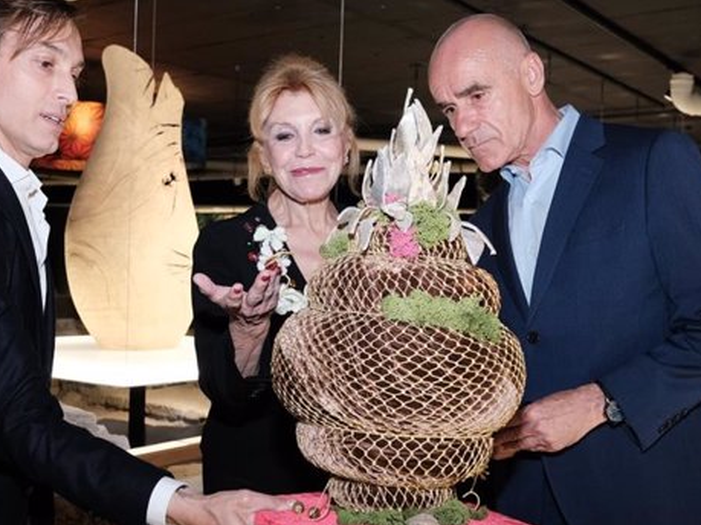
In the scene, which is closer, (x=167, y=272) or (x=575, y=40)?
(x=167, y=272)

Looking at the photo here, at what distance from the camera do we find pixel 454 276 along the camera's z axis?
121 centimetres

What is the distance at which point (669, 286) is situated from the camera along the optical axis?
1.56 m

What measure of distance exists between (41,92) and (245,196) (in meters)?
1.80

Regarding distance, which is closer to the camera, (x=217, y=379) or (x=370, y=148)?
(x=217, y=379)

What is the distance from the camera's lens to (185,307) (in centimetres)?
366

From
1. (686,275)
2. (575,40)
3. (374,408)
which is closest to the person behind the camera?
(374,408)

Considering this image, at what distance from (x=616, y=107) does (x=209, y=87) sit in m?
4.57

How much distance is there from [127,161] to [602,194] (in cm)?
239

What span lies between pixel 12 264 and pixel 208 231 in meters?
0.72

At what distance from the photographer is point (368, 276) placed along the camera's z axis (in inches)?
47.4

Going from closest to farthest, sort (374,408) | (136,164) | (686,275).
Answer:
(374,408) → (686,275) → (136,164)

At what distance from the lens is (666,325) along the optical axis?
159cm

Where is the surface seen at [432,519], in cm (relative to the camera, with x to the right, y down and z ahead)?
(10, 32, 115)

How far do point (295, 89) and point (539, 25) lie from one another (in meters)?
4.68

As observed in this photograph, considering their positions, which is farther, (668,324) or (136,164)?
(136,164)

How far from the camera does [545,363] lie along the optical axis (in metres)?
1.61

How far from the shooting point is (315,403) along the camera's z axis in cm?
120

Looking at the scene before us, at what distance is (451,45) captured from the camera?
5.60ft

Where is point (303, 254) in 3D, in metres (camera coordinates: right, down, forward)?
(-0.10, -0.02, 1.98)

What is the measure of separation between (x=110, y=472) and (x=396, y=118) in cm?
709

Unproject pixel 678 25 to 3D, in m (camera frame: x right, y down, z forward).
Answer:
(2.21, -1.60, 6.38)

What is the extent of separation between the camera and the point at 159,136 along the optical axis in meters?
3.70
